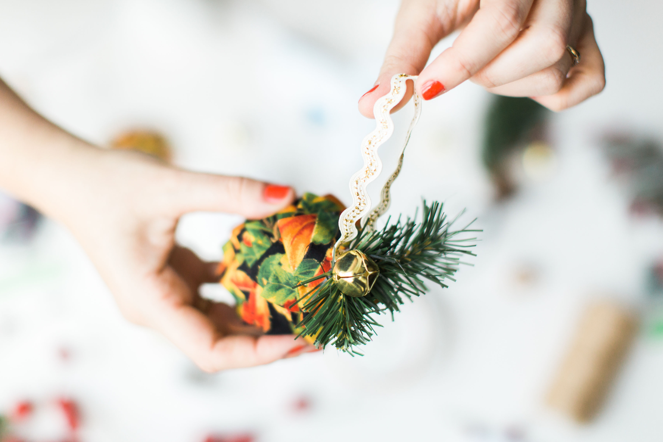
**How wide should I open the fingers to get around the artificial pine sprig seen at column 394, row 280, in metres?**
Just about 0.041 m.

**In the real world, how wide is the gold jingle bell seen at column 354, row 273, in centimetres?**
About 2.2 cm across.

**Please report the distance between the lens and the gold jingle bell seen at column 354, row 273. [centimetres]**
Close to 21.9 cm.

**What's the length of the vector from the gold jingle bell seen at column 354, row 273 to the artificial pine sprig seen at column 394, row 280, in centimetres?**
Close to 3.4 cm.

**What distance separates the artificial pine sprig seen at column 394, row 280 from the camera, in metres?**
It's roughly 0.245 m from the lens.

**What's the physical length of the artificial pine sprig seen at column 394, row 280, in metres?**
I make the artificial pine sprig seen at column 394, row 280 about 0.105 m.

